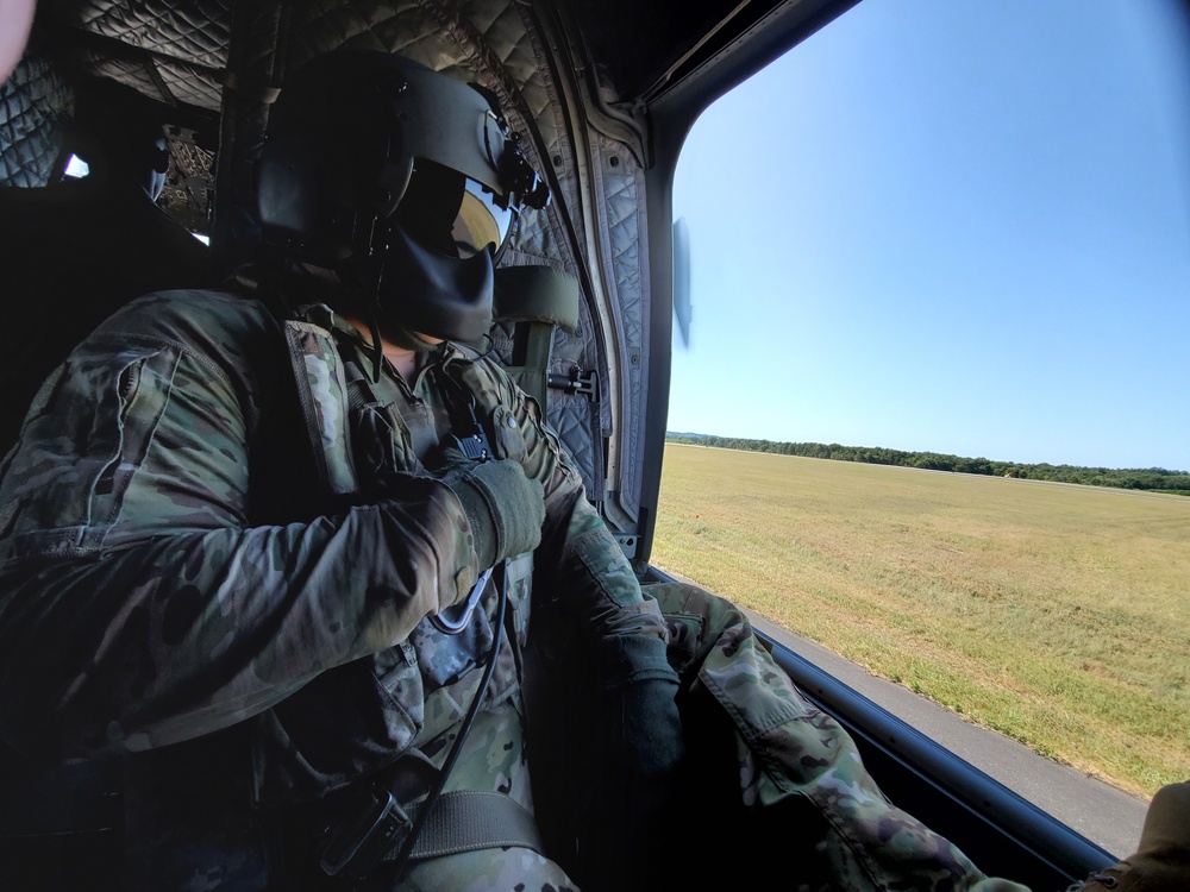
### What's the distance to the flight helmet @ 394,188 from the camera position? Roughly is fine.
About 73cm.

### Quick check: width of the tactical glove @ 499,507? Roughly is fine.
About 10cm.

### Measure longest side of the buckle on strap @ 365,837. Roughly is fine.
About 9cm.

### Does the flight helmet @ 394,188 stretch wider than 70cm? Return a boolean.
False

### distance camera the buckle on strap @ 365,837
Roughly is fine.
About 60cm.

